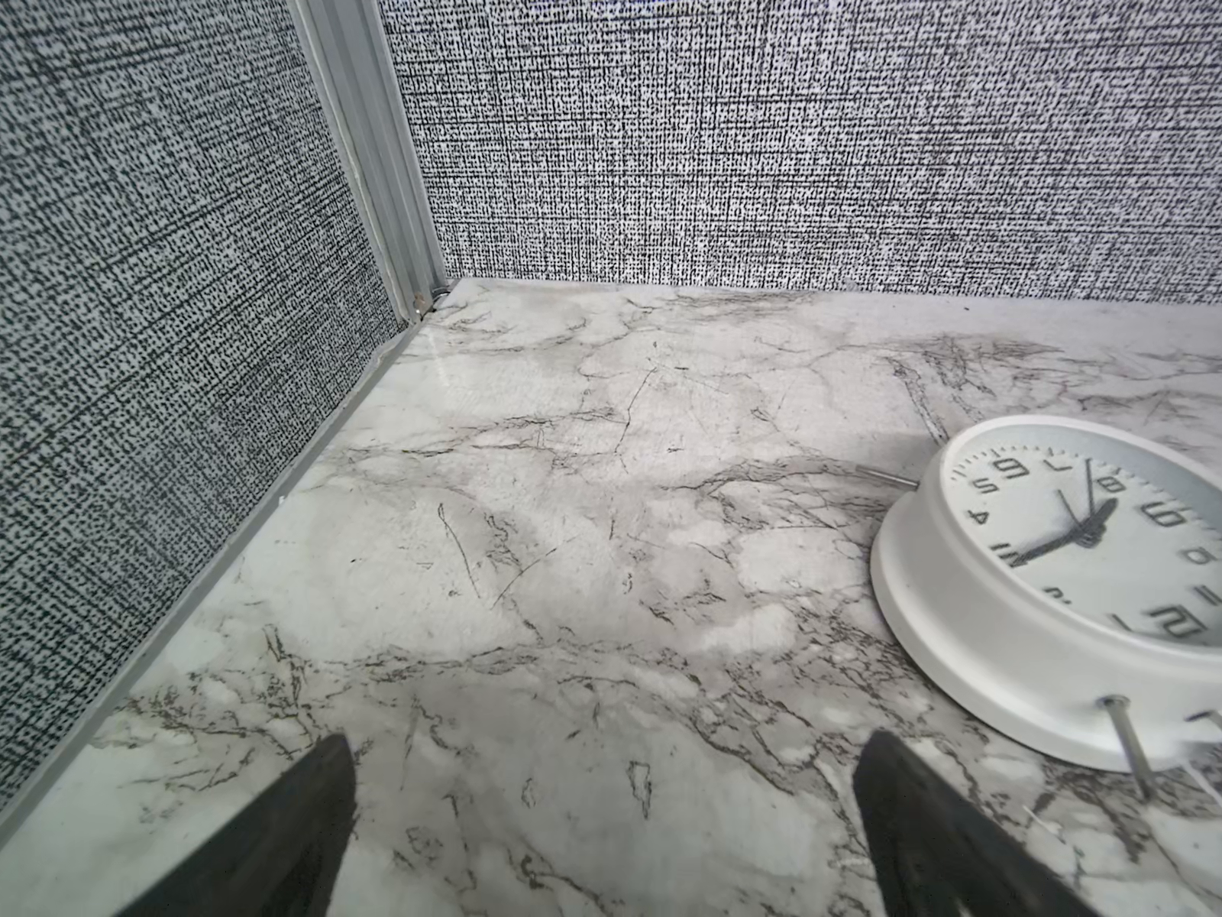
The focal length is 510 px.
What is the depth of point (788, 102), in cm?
36.1
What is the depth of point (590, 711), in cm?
19.1
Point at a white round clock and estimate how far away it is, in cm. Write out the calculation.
Location: (1080, 575)
Opposite edges: (980, 718), (1193, 462)
Size in the image = sqrt((1193 - 980)^2 + (718 - 462)^2) = 333 px
True size: about 11.7 cm
Depth = focal length * true size / size in the image = 510 * 11.7 / 333 = 17.9 cm
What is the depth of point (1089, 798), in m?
0.16
